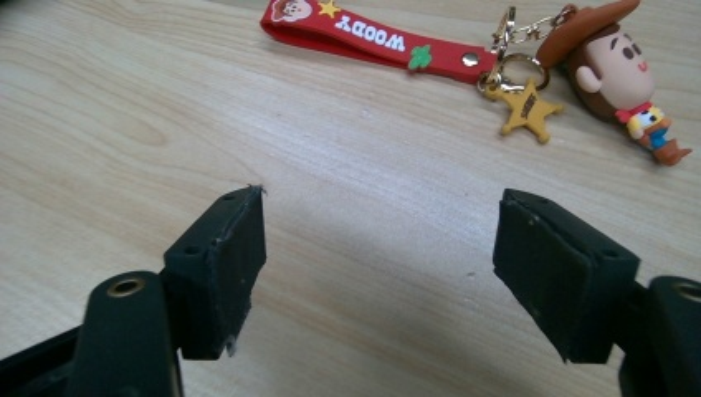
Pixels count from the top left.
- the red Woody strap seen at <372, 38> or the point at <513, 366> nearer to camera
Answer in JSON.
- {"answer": "point at <513, 366>"}
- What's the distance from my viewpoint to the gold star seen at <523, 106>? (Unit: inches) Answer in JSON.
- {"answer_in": 5.9}
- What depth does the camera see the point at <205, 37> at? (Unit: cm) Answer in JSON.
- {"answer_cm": 17.4}
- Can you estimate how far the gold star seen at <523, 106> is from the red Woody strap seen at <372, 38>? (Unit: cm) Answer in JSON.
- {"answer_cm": 7.2}
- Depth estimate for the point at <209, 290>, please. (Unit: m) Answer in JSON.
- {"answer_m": 0.067}
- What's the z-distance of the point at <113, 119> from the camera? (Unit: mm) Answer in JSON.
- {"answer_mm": 156}
